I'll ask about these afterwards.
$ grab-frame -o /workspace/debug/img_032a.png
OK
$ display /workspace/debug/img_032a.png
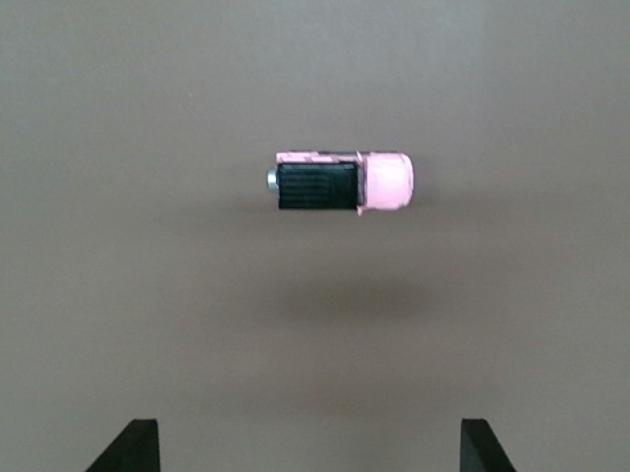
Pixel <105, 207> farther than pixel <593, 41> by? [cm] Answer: 8.4 centimetres
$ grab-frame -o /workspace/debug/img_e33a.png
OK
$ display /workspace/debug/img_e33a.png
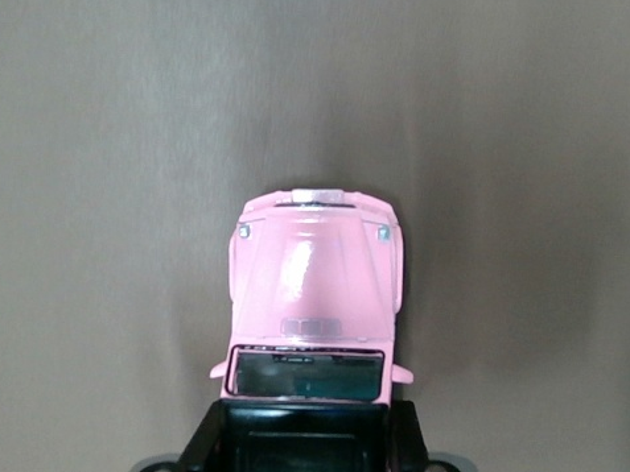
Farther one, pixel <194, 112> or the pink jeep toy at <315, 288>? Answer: Pixel <194, 112>
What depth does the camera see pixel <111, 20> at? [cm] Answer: 16.3 centimetres
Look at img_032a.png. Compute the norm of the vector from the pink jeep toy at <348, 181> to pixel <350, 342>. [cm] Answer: 18.1 centimetres
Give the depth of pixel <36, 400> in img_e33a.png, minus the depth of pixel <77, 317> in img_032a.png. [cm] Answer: -37.5 centimetres
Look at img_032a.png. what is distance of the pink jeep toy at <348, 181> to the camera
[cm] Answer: 45.1 centimetres
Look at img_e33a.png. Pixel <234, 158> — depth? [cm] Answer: 16.8 centimetres
